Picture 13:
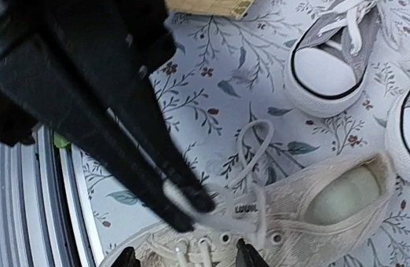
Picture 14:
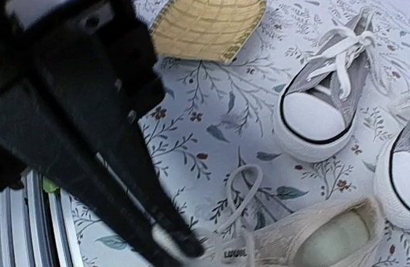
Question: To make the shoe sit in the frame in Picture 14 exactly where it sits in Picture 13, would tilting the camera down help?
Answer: yes

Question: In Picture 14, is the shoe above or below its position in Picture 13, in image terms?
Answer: below

